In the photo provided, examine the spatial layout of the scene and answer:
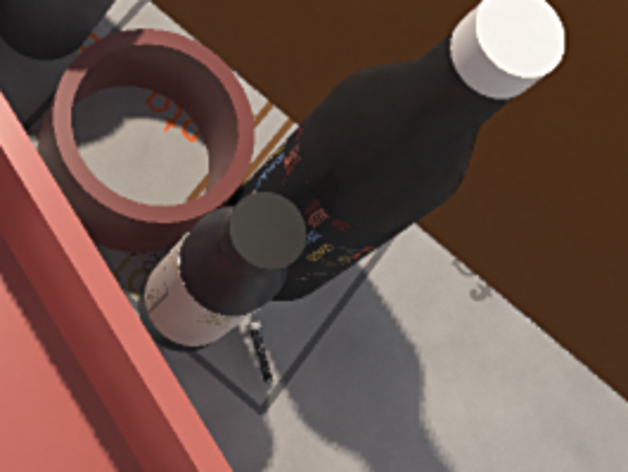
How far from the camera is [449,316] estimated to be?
630 mm

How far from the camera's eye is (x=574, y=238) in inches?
45.01

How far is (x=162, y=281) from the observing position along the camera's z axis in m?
0.533

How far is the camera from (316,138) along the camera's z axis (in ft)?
1.576

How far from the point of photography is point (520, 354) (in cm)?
63.8

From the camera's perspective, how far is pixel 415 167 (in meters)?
0.456
